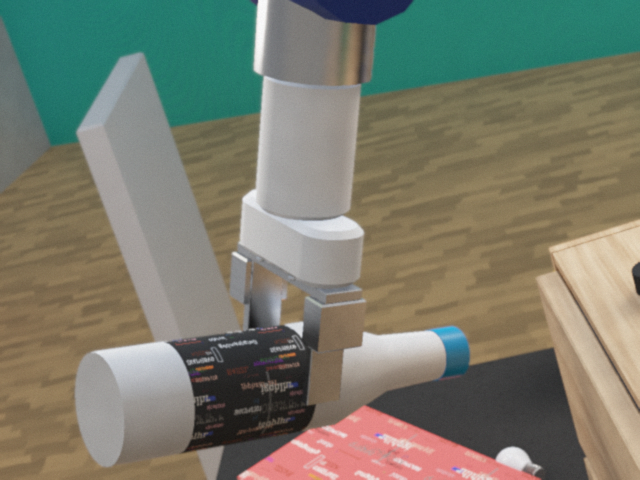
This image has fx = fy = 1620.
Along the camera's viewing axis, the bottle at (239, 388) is 2.8 ft out.
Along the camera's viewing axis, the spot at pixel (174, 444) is 2.8 ft out.
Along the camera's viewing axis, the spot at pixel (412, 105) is 15.4 ft out.
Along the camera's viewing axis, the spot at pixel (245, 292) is 3.0 ft out.
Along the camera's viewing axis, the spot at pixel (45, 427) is 11.5 ft out.
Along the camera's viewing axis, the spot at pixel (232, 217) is 14.1 ft out.
